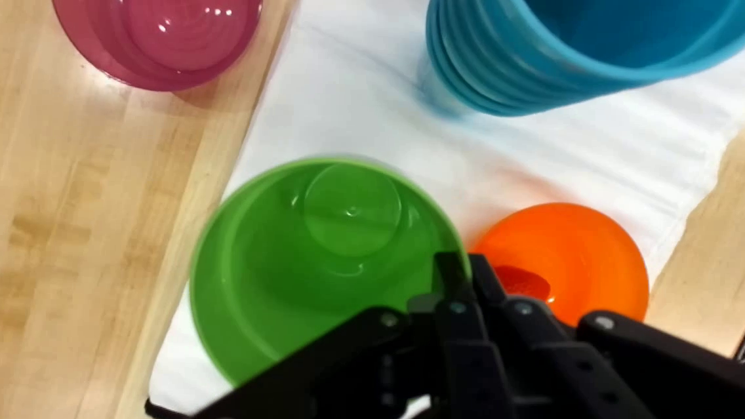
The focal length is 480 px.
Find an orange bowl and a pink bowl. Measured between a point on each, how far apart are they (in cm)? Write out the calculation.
Orange bowl: at (593, 256), depth ≈ 32.6 cm
Pink bowl: at (162, 39), depth ≈ 32.1 cm
Offset across the image ≈ 32.5 cm
Depth offset = 32.6 - 32.1 = 0.5 cm
Total distance = √(offset across the image² + depth offset²) = √(32.5² + 0.5²) = 32.5 cm
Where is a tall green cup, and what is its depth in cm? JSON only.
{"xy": [266, 262], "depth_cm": 21.4}
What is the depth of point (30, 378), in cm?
35.7
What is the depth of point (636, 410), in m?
0.08
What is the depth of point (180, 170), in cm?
33.6
